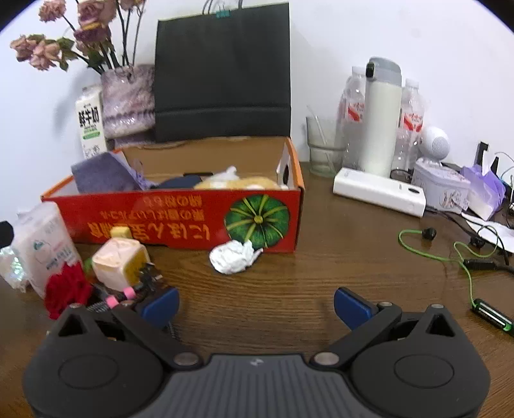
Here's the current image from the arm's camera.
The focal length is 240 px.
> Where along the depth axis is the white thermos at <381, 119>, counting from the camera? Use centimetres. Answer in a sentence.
From the lens, the white thermos at <381, 119> is about 32.4 cm away.
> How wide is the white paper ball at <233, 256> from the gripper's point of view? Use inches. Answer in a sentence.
The white paper ball at <233, 256> is roughly 1.6 in across.
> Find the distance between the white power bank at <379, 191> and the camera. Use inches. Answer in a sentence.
Measured from the camera, the white power bank at <379, 191> is 12.6 in away.
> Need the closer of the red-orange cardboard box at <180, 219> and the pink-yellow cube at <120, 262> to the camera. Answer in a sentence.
Between the red-orange cardboard box at <180, 219> and the pink-yellow cube at <120, 262>, the lens is nearest to the pink-yellow cube.
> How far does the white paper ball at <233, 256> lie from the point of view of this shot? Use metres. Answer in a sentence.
The z-distance from the camera to the white paper ball at <233, 256> is 0.213 m.
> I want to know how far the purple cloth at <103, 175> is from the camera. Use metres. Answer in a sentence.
Relative to the camera, the purple cloth at <103, 175> sits at a depth of 0.281 m.
